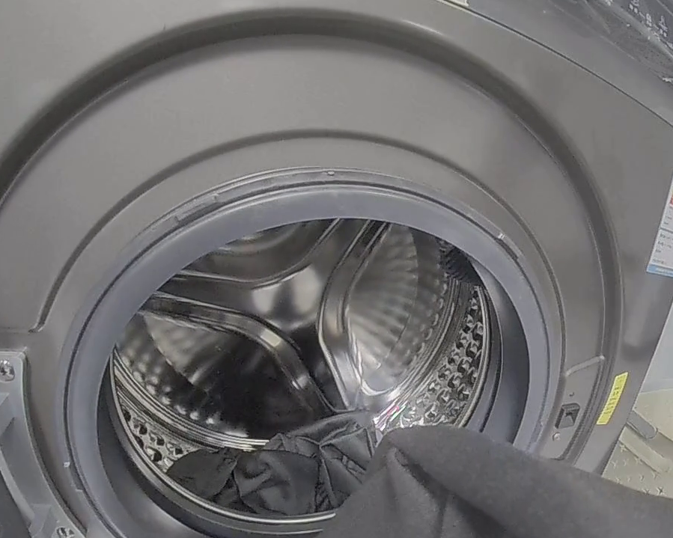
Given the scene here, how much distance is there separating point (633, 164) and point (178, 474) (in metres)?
0.51

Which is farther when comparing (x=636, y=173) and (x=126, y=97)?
(x=636, y=173)

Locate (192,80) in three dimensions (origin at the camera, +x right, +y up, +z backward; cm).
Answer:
(-6.4, 8.0, -16.3)

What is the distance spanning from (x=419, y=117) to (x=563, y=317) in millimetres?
174

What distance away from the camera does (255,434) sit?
554 millimetres

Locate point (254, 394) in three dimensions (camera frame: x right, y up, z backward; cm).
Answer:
(-12.5, -17.9, -56.0)

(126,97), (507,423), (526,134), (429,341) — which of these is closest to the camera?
(126,97)

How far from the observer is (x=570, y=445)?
0.28m

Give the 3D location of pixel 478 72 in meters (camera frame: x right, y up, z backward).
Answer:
(0.066, 0.101, -0.178)

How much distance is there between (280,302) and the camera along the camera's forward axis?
0.49 m

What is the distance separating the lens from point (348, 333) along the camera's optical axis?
1.707 ft

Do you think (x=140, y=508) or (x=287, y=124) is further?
(x=140, y=508)

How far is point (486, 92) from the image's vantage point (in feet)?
0.61

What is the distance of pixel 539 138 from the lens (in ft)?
0.64

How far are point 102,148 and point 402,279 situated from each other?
1.459 ft

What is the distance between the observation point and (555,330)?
246 millimetres

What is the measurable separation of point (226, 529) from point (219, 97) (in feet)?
1.03

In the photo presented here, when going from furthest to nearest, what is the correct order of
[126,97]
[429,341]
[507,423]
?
[429,341], [507,423], [126,97]

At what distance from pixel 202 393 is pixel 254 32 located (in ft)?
1.61

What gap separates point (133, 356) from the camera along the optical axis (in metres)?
0.49

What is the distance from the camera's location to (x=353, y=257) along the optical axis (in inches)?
19.41

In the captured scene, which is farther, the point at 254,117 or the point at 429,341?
the point at 429,341

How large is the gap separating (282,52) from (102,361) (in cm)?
16.2
